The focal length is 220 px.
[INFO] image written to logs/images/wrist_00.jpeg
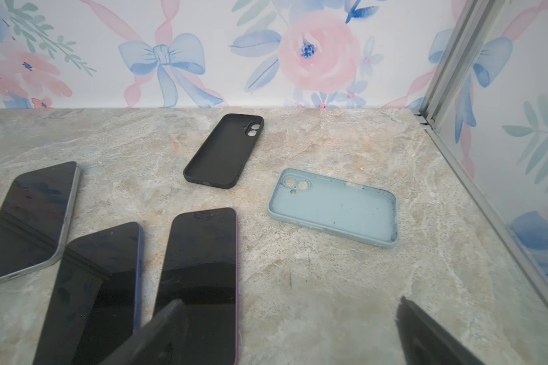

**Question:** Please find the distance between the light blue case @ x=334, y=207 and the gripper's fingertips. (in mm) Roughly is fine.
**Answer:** It measures 180 mm.

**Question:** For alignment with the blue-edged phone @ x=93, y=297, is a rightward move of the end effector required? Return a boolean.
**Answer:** false

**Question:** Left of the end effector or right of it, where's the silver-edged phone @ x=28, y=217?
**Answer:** From what I can see, left.

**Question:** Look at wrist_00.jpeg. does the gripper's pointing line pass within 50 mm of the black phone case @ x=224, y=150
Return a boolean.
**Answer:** false

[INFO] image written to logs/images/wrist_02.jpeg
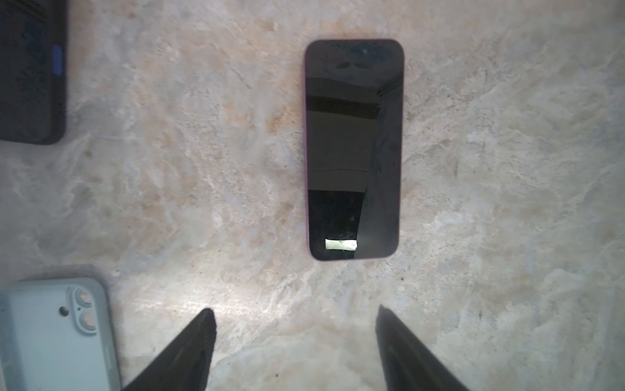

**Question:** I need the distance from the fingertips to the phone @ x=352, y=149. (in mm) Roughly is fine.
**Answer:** approx 114 mm

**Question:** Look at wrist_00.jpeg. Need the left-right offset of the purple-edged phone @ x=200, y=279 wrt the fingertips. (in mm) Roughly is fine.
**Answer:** Maybe 83 mm to the left.

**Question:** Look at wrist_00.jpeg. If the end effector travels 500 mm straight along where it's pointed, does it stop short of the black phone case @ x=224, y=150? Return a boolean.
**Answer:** false

